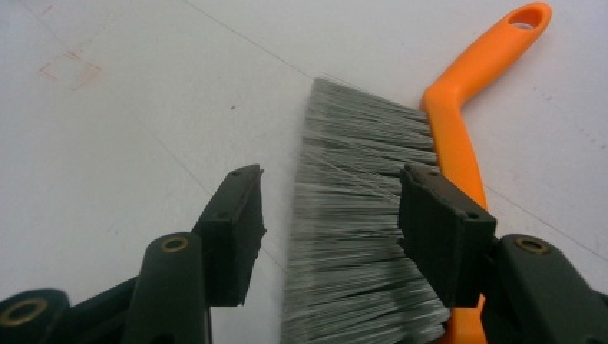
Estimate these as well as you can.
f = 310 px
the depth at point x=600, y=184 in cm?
14.2
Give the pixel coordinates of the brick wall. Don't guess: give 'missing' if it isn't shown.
missing
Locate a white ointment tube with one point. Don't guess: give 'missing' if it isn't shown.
missing
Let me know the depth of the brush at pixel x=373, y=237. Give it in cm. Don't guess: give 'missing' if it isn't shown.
14.0
